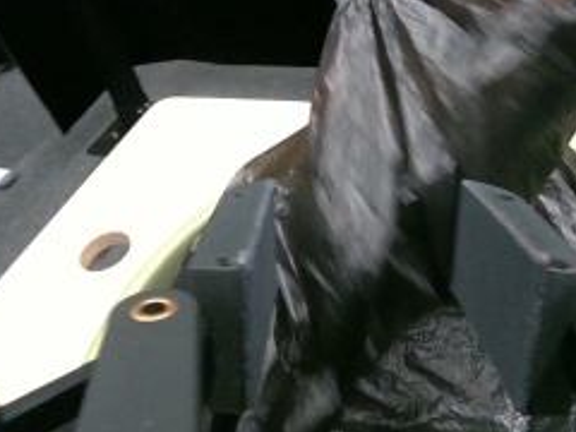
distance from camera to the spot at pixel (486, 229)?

87 mm

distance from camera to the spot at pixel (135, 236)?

506 mm

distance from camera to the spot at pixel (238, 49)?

1647 mm

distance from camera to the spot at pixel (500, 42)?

101 mm

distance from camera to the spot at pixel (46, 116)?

2111 mm

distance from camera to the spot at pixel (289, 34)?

1531 mm

